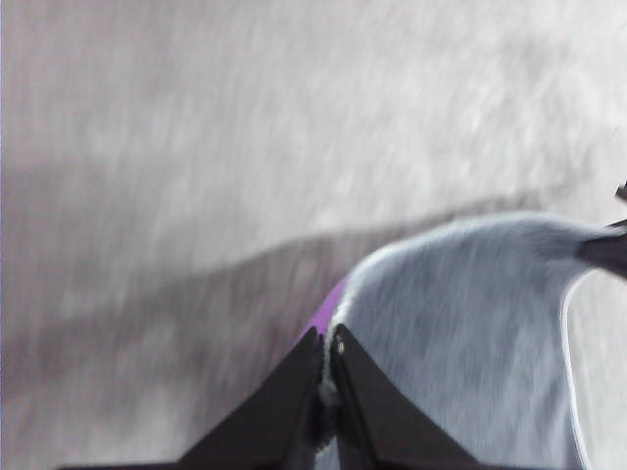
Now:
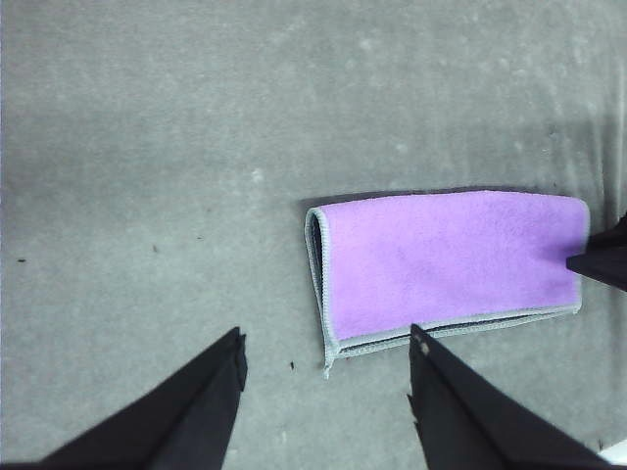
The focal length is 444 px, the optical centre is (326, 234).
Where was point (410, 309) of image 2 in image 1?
out of view
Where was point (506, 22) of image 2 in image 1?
[509, 122]
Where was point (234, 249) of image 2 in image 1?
out of view
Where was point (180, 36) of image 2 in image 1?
out of view
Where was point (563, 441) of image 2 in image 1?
on the gripper
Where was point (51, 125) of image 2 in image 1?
out of view
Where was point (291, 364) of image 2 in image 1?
out of view
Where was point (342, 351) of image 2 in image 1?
out of view
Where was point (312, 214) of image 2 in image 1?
out of view
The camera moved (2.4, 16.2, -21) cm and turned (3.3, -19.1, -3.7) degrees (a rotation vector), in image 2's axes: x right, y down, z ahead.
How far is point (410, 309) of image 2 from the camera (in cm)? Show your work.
In image 1: out of view, so can't triangulate
Estimated depth ≈ 34.7 cm
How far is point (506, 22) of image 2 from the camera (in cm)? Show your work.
In image 1: (509, 122)
Lens distortion: small
Corrected for the turn = (509, 122) rotated by (-3.3, 19.1, 3.7) degrees = (723, 146)
Disparity in x = 723 − 506 = 217 px
Pixels from centre = 723 − 326 = 397 px
Depth = (focal length × move right − pixels from centre × move ahead) / disparity = (444 × 2.4 − 397 × (-21)) / 217 = (1065.6 − (-8337)) / 217 = 9402.6 / 217 = 43.3 cm
